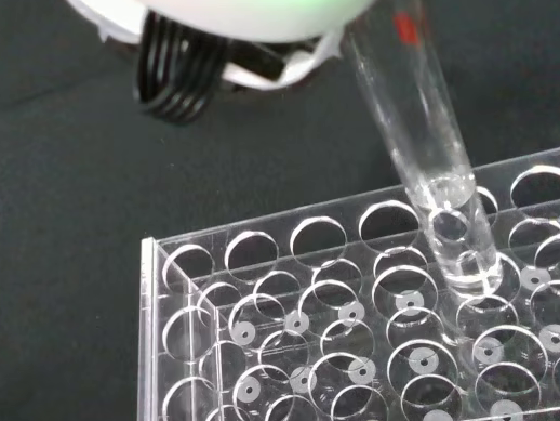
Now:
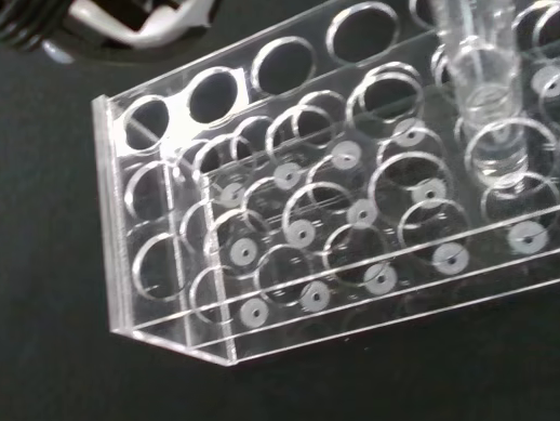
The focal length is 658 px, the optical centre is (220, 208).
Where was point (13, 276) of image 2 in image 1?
[15, 378]
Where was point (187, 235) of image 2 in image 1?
[203, 371]
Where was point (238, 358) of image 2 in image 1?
out of view
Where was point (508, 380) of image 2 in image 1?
out of view
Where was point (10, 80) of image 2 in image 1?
[37, 186]
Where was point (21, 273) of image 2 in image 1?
[24, 376]
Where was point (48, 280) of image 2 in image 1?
[50, 387]
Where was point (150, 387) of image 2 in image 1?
out of view
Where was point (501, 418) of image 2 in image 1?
out of view
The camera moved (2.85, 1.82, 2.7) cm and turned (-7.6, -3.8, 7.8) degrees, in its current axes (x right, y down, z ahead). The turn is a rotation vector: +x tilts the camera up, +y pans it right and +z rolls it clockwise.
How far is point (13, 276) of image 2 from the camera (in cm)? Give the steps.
Match in image 1: (15, 378)
Lens distortion: small
Corrected for the turn = (15, 378) rotated by (7.6, 3.8, -7.8) degrees = (85, 308)
Shift in x = 85 - 13 = 72 px
Pixels from centre = 85 - 220 = -135 px
Depth = (focal length · move right - pixels from centre · move ahead) / shift = (658 · 2.85 - (-135) · 2.7) / 72 = (1875.3 - (-364.5)) / 72 = 2239.8 / 72 = 31.1 cm
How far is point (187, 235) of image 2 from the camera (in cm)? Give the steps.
Match in image 1: (203, 371)
Lens distortion: small
Corrected for the turn = (203, 371) rotated by (7.6, 3.8, -7.8) degrees = (262, 279)
Shift in x = 262 - 187 = 75 px
Pixels from centre = 262 - 220 = 42 px
Depth = (focal length · move right - pixels from centre · move ahead) / shift = (658 · 2.85 - 42 · 2.7) / 75 = (1875.3 - 113.4) / 75 = 1761.9 / 75 = 23.5 cm
